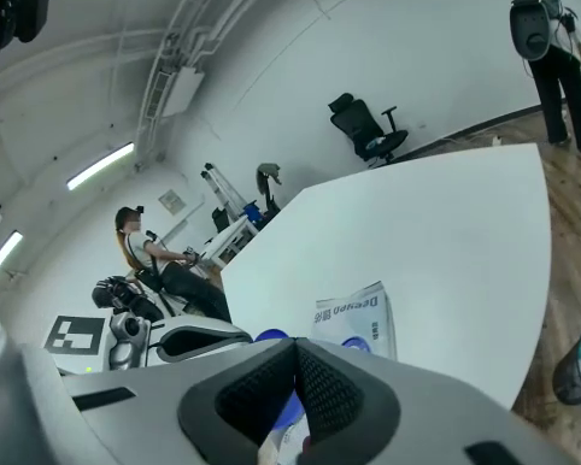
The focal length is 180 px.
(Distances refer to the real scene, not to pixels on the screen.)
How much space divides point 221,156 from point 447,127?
351.4 centimetres

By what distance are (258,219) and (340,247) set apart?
2.249m

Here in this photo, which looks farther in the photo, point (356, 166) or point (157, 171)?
point (157, 171)

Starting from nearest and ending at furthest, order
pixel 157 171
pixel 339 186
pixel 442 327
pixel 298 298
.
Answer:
1. pixel 442 327
2. pixel 298 298
3. pixel 339 186
4. pixel 157 171

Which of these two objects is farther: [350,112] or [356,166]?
[356,166]

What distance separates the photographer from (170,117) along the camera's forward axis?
9.389ft

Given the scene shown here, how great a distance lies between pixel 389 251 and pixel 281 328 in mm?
220

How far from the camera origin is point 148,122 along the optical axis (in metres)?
2.440

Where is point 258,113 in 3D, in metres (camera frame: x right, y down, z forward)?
(-0.481, -1.768, 2.452)

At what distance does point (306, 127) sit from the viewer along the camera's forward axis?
2359mm

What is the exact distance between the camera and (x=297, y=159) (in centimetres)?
272.7

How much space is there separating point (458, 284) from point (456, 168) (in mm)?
286

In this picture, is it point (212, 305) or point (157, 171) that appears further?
point (157, 171)

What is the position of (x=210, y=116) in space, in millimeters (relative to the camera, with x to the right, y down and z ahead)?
(-1357, -1980, 2695)

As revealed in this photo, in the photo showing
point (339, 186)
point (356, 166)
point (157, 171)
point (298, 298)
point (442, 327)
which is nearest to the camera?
point (442, 327)

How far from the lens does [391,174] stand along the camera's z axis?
457 mm

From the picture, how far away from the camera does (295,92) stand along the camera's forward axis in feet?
6.884

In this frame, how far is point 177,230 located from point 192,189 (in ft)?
3.321

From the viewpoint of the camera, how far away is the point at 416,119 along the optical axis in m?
1.759

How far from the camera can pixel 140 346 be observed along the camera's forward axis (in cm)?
13.2

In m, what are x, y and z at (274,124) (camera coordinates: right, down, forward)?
(-0.247, -1.593, 2.487)

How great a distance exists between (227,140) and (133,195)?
86.95 inches

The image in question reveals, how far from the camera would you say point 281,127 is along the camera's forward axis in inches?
97.55
